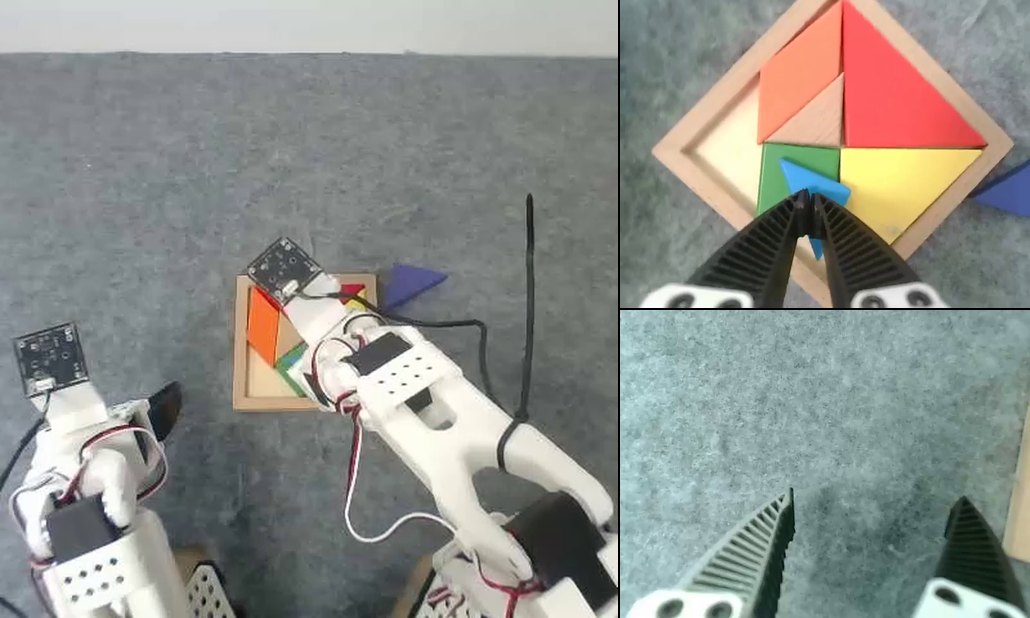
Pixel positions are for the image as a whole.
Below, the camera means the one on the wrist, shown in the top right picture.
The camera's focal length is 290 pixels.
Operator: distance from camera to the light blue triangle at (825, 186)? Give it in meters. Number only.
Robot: 0.129
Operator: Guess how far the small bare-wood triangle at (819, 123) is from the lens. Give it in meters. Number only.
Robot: 0.133
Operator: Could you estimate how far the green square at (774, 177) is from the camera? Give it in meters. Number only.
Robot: 0.132
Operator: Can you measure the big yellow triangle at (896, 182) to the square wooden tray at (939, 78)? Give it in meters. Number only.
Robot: 0.053
